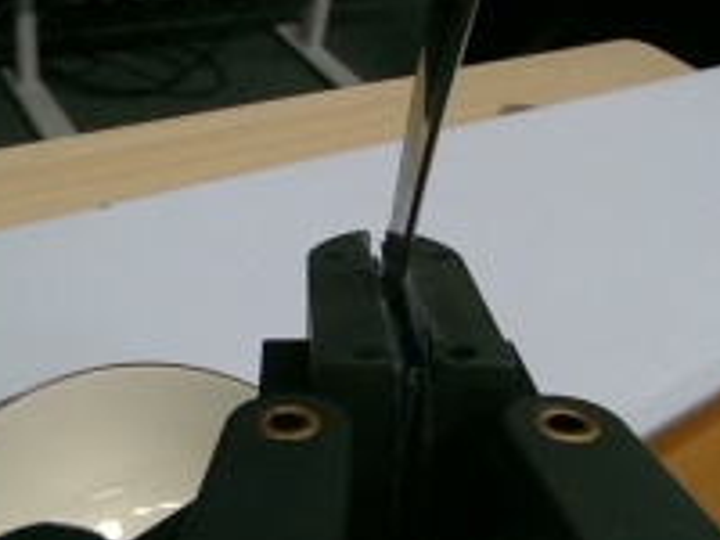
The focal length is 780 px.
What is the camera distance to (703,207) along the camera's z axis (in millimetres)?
520

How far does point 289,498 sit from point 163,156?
42.8cm

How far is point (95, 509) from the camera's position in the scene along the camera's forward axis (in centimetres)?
23.0

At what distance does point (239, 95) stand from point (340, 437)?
1793mm

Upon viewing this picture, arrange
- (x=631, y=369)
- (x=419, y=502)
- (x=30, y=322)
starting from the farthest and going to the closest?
(x=631, y=369)
(x=30, y=322)
(x=419, y=502)

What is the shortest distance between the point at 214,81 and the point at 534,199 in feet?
4.791

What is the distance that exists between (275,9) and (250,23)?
129mm

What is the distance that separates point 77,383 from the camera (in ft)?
0.721

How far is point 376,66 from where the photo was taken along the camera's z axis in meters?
2.034

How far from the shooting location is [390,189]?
46.1 cm

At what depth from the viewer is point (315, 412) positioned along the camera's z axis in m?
0.075

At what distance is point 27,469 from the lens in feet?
0.697

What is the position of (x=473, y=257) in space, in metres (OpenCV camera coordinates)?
(0.061, -0.007, 0.428)

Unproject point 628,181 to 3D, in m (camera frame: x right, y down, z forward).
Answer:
(0.175, -0.058, 0.524)

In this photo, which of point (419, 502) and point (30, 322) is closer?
point (419, 502)

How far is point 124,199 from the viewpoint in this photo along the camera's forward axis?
403mm

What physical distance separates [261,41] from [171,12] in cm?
26.0

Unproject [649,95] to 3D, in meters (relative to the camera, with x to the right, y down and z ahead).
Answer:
(0.230, -0.140, 0.634)

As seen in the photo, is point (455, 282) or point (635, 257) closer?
point (455, 282)

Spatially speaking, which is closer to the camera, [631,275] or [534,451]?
[534,451]

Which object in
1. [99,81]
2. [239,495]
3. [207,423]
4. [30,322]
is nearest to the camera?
[239,495]

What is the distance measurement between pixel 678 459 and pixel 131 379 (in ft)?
0.785

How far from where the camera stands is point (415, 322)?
0.294ft
